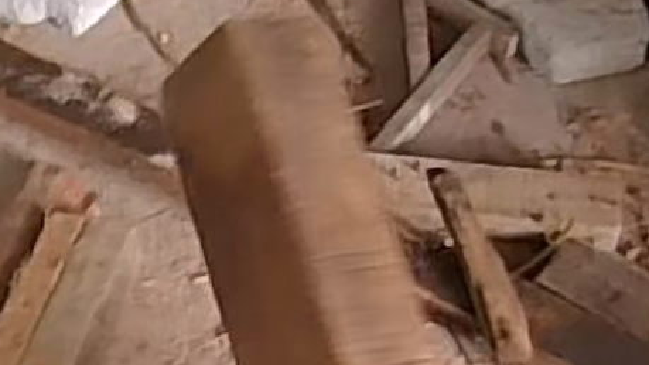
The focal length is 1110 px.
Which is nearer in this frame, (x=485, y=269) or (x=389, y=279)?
(x=389, y=279)

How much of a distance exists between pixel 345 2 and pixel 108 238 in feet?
1.408

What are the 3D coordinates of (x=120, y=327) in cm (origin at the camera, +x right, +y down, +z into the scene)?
(-17.3, 12.3, 92.7)

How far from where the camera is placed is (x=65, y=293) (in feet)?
2.979

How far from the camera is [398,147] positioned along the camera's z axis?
3.566 feet

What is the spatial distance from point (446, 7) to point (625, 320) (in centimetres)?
37.9

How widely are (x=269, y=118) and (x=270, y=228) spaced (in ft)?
0.134

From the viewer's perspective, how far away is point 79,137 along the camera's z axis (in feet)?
3.266

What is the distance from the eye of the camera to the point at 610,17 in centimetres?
115.3

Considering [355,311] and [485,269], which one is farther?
[485,269]

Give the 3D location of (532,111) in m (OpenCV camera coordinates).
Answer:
(0.207, -0.071, 1.157)

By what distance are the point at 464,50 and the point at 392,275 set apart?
2.468 feet

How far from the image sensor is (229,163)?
1.404 feet

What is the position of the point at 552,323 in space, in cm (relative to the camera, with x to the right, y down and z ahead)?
(17.9, 11.2, 90.6)

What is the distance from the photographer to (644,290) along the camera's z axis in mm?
977

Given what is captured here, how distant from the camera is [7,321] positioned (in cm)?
90.2

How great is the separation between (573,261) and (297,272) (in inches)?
25.39

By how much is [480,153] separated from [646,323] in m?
0.242

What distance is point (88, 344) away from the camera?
0.932m

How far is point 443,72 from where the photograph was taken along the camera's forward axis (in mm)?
1123
